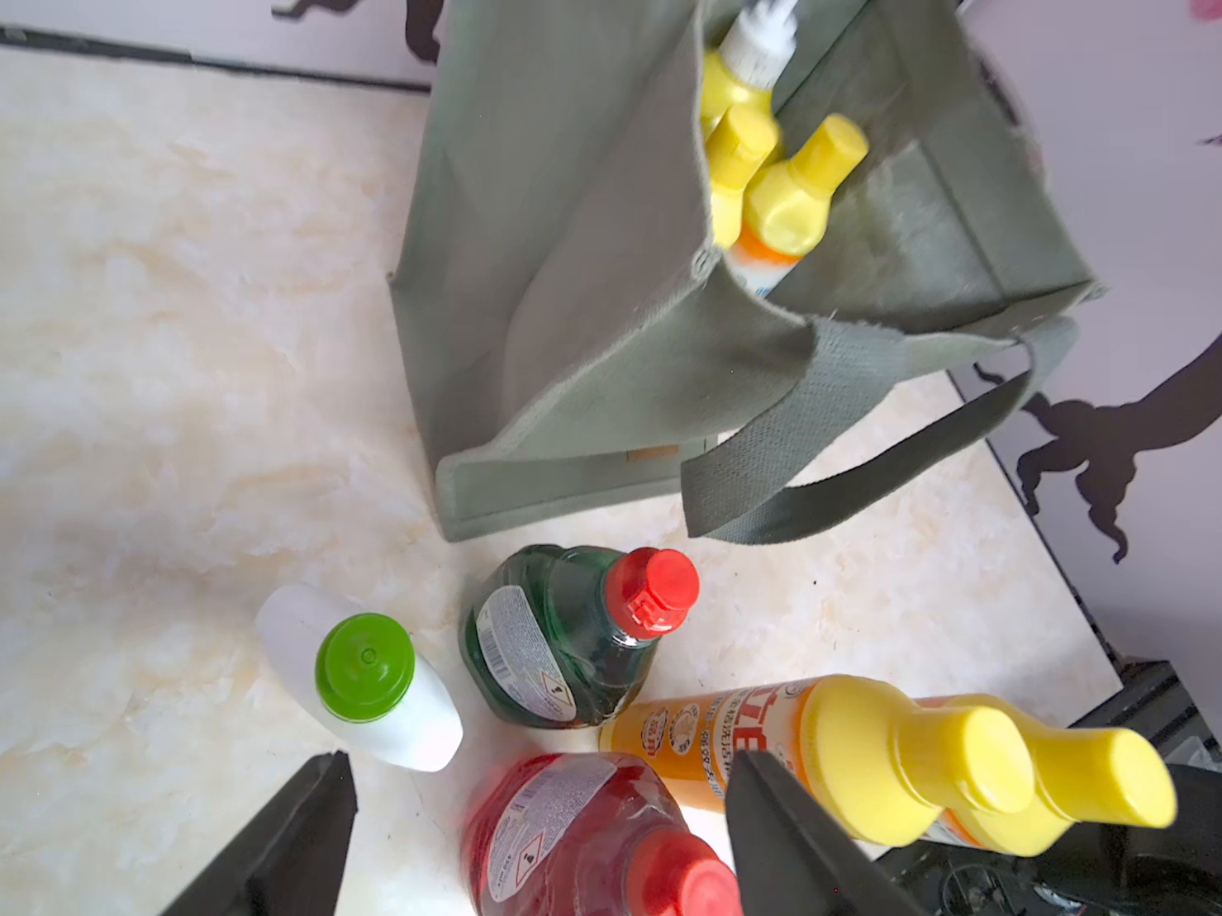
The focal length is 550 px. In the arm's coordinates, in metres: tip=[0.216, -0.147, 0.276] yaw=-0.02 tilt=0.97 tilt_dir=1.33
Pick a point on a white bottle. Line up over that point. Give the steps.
White bottle: pixel (365, 666)
Spot straight below the gripper: (395, 780)
Gap right in the image: about -0.029 m
Gap up in the image: about 0.028 m
Image right, in the arm's axes = (cos(yaw), sin(yaw)) = (cos(-0.02), sin(-0.02)) = (1.000, -0.020)
Image up, in the arm's axes = (-sin(yaw), cos(yaw)) = (0.020, 1.000)
Move = gap right * image right + gap up * image up = -0.029 * (1.000, -0.020) + 0.028 * (0.020, 1.000) = (-0.028, 0.029) m
Goal = tip + move = (0.216, -0.147) + (-0.028, 0.029) = (0.188, -0.118) m
Length of the move = sqrt((-0.028)^2 + 0.029^2) = 0.040 m
Lined up before the move (within 0.02 m)? 0.040 >= 0.02, so no
